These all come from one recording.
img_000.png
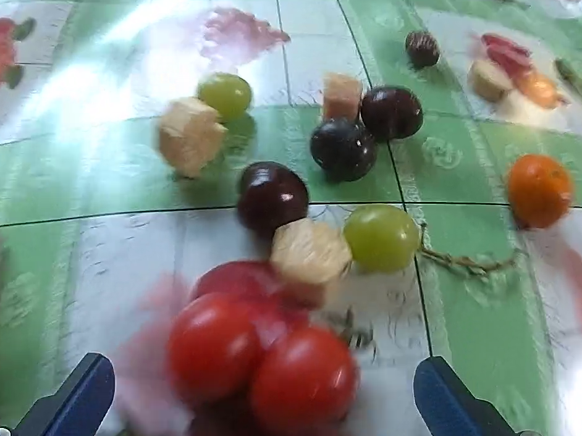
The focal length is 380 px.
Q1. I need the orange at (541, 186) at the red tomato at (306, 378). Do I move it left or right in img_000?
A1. left

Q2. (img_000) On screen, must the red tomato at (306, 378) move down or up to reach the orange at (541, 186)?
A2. up

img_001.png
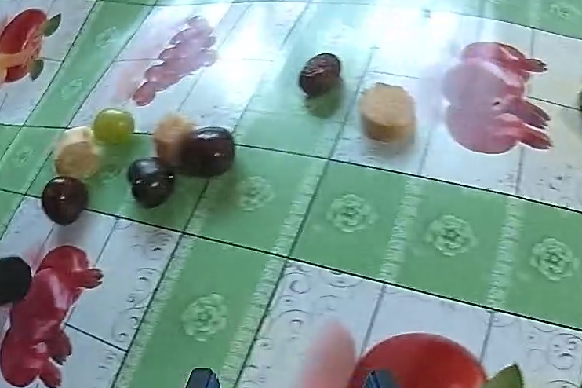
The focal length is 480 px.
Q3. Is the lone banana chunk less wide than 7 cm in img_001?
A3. yes

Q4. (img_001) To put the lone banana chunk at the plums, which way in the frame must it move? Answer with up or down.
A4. down

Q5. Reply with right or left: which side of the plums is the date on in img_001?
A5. right

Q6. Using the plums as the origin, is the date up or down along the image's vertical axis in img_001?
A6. up

